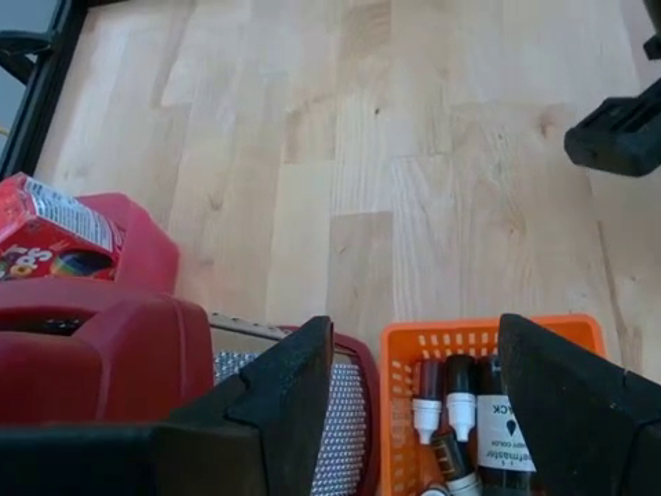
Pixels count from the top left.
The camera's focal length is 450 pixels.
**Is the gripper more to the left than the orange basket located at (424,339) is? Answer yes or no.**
Yes.

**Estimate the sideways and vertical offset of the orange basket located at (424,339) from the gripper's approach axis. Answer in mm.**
Right by 19mm, down by 76mm.

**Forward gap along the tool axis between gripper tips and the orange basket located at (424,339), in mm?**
123mm.

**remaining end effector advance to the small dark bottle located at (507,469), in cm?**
7.9cm.

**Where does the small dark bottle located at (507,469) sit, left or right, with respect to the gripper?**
Right.

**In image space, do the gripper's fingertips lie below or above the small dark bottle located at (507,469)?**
Above.

